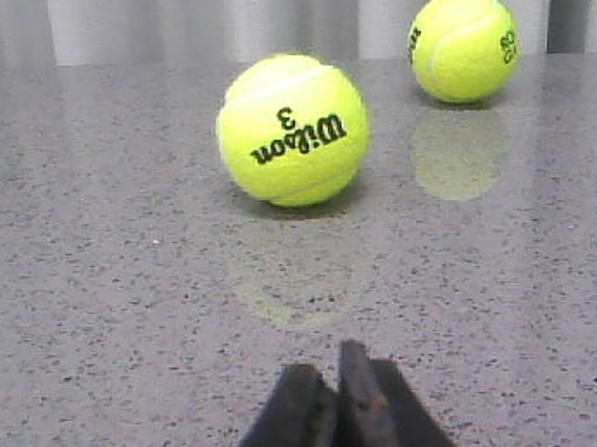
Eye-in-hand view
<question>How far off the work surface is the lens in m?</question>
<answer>0.156 m</answer>
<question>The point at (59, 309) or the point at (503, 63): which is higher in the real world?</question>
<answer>the point at (503, 63)</answer>
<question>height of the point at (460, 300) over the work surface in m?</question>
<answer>0.000 m</answer>
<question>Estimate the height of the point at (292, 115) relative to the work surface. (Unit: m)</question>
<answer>0.050 m</answer>
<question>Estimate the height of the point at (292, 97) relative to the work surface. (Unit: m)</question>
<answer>0.056 m</answer>
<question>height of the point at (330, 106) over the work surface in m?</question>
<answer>0.051 m</answer>
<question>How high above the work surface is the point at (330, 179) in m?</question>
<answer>0.019 m</answer>
